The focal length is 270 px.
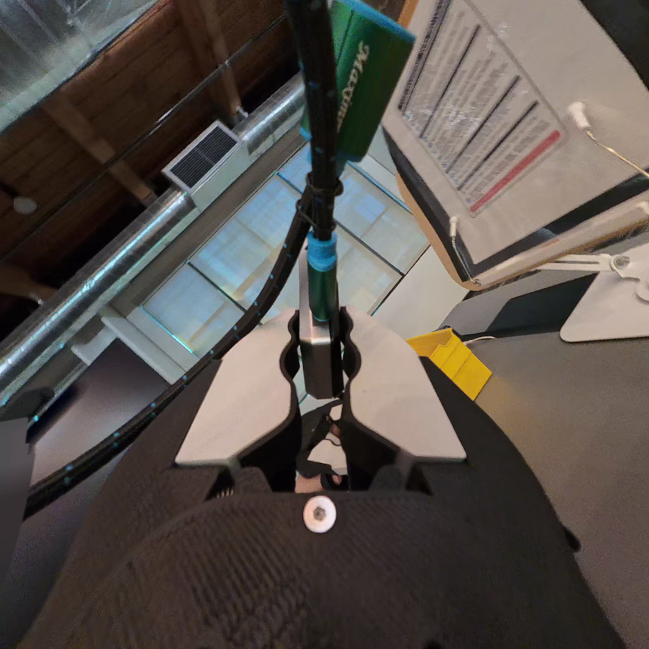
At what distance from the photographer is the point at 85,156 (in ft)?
7.268

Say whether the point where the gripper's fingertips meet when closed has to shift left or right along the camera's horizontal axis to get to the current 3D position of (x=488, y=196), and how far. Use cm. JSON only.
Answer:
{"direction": "right", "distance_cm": 18.6}

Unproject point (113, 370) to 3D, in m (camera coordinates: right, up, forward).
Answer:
(-1.130, -0.245, 1.458)

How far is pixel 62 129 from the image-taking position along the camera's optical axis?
199.2 centimetres

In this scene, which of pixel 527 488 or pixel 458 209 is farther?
pixel 458 209

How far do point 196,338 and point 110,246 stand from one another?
1155mm

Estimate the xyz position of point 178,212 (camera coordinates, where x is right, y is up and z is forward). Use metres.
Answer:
(-1.303, 0.998, 2.426)

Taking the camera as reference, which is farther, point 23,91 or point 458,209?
point 23,91

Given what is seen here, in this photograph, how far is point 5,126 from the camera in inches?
49.35

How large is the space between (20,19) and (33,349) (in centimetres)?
213.0

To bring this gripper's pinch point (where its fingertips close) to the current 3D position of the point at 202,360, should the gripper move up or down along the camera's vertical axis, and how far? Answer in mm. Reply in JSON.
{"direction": "down", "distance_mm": 20}

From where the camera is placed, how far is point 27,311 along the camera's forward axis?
255.2 centimetres

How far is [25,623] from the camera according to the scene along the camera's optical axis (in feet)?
4.041

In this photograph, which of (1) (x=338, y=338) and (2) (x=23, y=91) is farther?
(2) (x=23, y=91)

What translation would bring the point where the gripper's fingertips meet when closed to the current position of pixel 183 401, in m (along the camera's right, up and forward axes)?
(-0.039, -0.029, -0.067)

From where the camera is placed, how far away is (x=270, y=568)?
0.143ft

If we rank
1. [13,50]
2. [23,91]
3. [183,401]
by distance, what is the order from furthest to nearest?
[23,91] → [13,50] → [183,401]

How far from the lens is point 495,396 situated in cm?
40.7

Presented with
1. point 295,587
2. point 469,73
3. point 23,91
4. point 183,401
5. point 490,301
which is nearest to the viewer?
point 295,587

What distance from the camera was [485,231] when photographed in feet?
1.079

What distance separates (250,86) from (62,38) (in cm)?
231.0

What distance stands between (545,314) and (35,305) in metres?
3.744

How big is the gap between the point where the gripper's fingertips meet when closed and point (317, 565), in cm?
11.1

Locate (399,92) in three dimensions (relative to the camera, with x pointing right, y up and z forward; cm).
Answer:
(9.3, 28.6, 33.6)

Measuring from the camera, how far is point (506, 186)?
11.07 inches

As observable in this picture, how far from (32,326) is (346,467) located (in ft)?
9.931

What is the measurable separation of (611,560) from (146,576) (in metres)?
0.295
